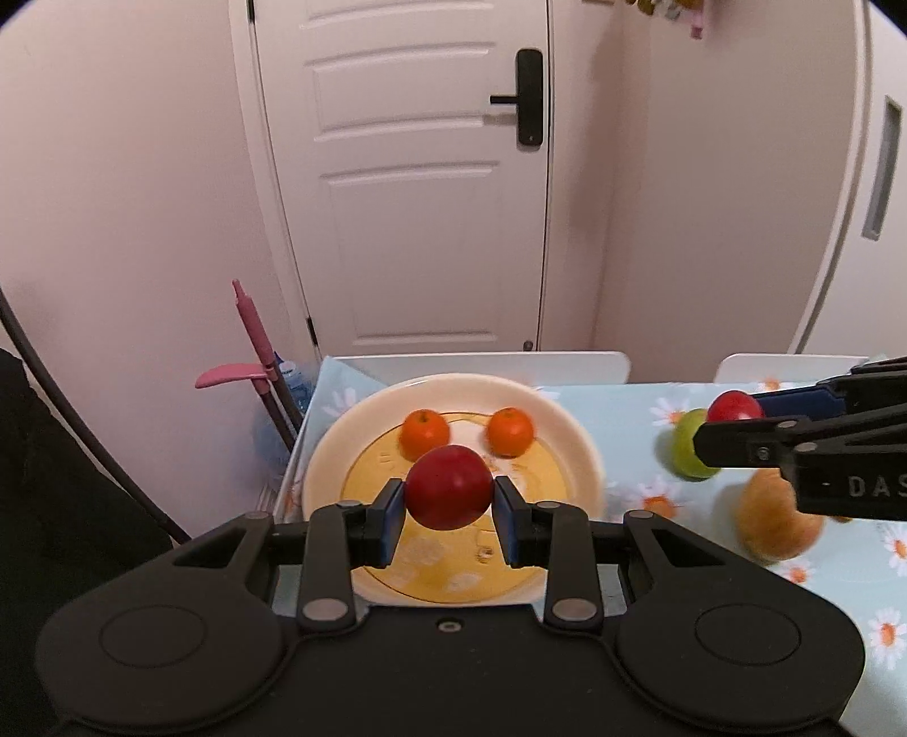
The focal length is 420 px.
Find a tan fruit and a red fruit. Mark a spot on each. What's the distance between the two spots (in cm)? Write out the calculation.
Tan fruit: pixel (777, 519), depth ≈ 20.3 cm
Red fruit: pixel (449, 495), depth ≈ 13.9 cm
Gap in the image plane ≈ 21.6 cm
Depth gap = 20.3 - 13.9 = 6.4 cm
Straight-line distance = √(gap in the image plane² + depth gap²) = √(21.6² + 6.4²) = 22.5 cm
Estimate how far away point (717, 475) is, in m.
0.292
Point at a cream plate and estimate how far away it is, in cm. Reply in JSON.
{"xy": [573, 437], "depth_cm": 29.6}
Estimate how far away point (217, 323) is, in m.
0.901
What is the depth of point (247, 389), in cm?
105.4
